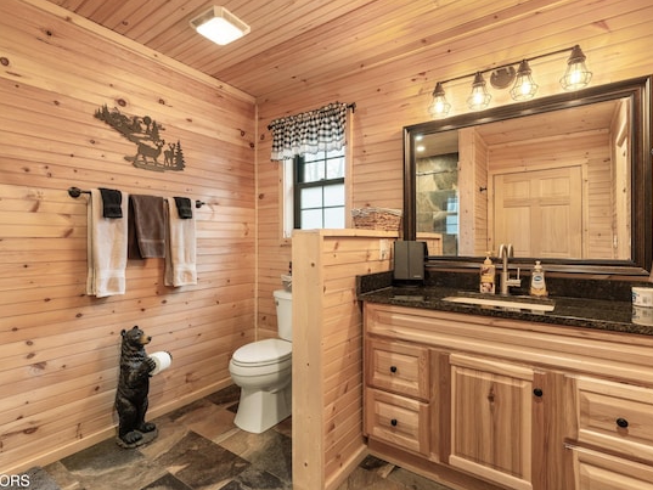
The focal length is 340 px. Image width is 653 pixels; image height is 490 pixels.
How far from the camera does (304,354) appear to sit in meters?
1.71

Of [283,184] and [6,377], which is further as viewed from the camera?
[283,184]

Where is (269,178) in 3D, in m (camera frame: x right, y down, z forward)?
(-0.53, -0.61, 3.10)

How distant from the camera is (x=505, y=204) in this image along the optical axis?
81.5 inches

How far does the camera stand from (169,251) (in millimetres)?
2386

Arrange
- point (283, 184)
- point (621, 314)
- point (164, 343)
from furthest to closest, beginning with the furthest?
point (283, 184) > point (164, 343) > point (621, 314)

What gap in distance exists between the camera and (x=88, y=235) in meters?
1.97

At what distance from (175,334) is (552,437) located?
2294mm

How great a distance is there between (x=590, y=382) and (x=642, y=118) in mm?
1307

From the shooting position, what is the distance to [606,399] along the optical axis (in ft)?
4.49

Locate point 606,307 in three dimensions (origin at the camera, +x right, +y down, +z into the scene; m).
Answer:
(1.29, 0.29, 1.66)

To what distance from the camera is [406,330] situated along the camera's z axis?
1.81 m

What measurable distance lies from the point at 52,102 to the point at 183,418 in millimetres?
2153

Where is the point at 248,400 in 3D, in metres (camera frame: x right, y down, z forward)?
(-0.53, 1.05, 2.28)

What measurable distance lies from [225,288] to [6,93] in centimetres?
184

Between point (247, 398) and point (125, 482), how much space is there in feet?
2.57

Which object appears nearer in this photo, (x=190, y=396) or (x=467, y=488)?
(x=467, y=488)

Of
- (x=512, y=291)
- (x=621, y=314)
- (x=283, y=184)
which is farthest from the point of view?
(x=283, y=184)

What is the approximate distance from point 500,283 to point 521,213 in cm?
42

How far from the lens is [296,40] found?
2.28m

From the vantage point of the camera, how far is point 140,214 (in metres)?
2.18

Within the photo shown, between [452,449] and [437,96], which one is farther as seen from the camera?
[437,96]

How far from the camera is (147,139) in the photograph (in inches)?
90.7
